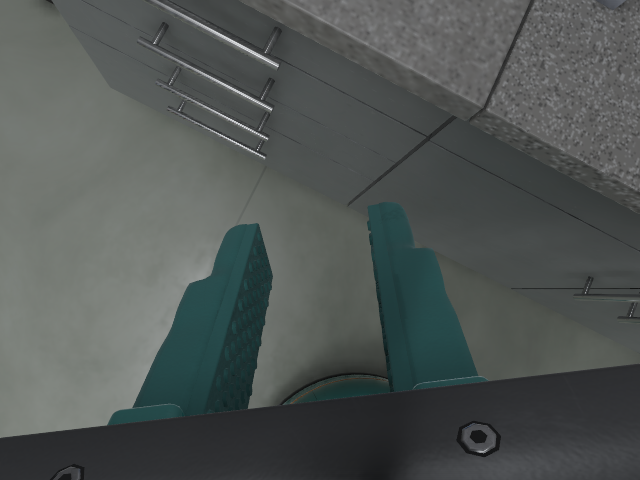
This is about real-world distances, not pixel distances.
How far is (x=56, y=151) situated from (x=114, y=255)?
29.7 cm

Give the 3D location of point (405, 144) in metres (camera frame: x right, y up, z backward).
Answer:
(0.119, 0.133, -0.695)

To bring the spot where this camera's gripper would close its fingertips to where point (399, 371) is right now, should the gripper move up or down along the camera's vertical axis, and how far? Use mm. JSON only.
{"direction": "down", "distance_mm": 22}

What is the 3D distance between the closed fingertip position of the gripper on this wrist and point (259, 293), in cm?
2.8

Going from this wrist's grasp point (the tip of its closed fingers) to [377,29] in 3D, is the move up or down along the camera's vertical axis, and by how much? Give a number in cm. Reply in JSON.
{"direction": "up", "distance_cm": 19.4}

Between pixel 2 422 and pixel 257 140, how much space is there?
0.893 meters

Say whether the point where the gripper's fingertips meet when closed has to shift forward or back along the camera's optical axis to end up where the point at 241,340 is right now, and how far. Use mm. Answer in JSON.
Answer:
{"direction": "back", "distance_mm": 41}

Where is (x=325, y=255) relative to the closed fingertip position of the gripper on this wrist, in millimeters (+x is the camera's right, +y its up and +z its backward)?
(15, -40, -1159)

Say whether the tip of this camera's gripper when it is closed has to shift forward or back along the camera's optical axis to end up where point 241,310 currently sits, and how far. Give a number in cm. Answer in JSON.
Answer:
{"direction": "back", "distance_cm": 3.6}

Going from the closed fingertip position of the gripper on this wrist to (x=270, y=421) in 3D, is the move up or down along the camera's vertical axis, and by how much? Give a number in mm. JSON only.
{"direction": "down", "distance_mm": 23}

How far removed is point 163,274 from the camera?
124.7 cm

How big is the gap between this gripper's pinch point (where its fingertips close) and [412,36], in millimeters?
372

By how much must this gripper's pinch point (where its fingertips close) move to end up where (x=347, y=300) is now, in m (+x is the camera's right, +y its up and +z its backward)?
(0.073, -0.158, -1.156)

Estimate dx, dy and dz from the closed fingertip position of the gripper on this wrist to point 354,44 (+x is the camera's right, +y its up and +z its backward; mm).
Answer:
(32, 182, -308)

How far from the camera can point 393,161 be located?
2.554 feet

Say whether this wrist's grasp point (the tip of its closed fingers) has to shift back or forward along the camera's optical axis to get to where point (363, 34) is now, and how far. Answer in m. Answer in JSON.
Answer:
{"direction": "forward", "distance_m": 0.302}

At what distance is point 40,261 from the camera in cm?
120.8

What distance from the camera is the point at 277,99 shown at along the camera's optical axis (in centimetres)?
75.0

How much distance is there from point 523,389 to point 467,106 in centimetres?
45.3

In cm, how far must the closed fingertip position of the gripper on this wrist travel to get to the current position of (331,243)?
116.5
